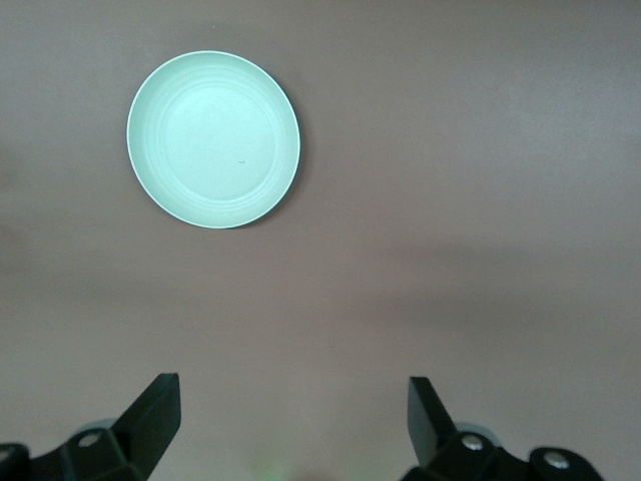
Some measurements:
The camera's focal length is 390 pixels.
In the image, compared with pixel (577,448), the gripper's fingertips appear higher.
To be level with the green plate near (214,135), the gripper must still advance 0.386m.
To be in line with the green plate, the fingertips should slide 0.133m left.
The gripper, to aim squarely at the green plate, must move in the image up.
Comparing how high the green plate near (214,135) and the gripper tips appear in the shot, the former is higher.
